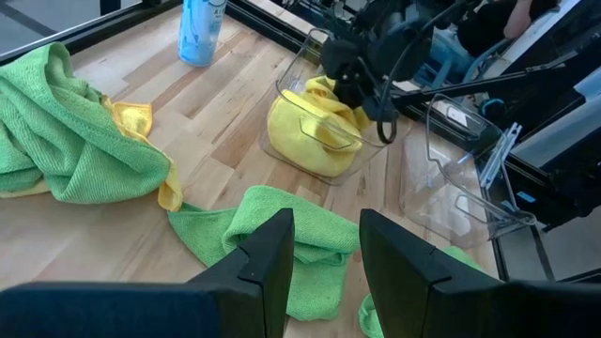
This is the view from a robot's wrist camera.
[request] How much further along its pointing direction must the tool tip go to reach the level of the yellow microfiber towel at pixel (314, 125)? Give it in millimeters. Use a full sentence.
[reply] The fingertips would draw level with the yellow microfiber towel at pixel (314, 125) after a forward move of 304 mm.
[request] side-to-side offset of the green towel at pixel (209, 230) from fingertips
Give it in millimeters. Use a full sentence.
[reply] Taken left-right from the claw, the green towel at pixel (209, 230) is located 113 mm left.
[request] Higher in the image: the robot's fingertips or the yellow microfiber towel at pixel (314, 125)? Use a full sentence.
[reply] The yellow microfiber towel at pixel (314, 125) is higher in the image.
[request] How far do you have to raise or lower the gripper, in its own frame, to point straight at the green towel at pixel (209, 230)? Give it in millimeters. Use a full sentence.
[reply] The gripper's vertical error to the green towel at pixel (209, 230), expressed in its own frame, is 120 mm down.
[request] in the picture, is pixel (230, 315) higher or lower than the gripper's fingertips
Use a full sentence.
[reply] Pixel (230, 315) is lower in the picture.
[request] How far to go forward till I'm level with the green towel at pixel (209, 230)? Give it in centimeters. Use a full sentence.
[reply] Along where the gripper points, the separation between its tips and the green towel at pixel (209, 230) is 19.7 cm.
